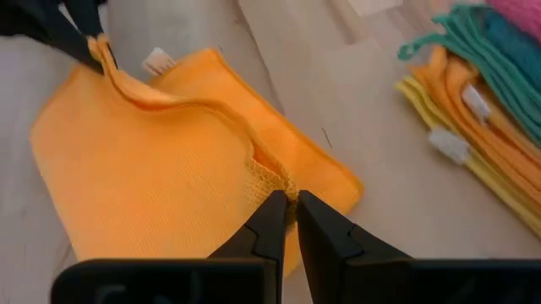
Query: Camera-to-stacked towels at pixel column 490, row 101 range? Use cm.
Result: About 15.6 cm
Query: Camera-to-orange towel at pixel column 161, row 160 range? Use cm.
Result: About 16.0 cm
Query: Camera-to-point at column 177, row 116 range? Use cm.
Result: About 16.7 cm
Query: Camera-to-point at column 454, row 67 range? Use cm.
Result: About 16.8 cm
